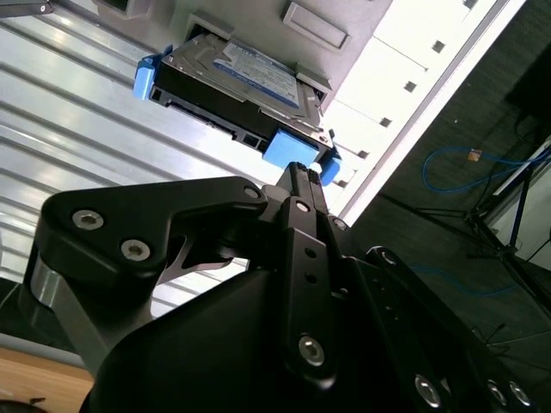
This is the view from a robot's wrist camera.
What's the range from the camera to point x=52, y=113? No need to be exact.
Looks like 0.34 m.

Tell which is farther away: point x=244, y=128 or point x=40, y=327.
Point x=244, y=128, I'd say.

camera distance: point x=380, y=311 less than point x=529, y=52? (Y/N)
Y

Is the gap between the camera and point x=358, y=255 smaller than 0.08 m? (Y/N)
N

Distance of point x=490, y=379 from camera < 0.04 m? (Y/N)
N

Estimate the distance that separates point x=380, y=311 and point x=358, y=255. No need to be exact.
Somewhere around 0.03 m.

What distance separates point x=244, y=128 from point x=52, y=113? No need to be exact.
Close to 0.26 m.

